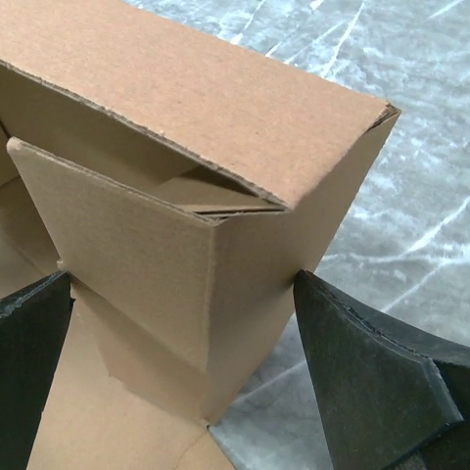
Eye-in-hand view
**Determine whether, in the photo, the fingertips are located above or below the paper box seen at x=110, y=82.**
Below.

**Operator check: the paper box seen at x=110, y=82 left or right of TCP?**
Left.

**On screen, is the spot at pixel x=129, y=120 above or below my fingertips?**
Above.

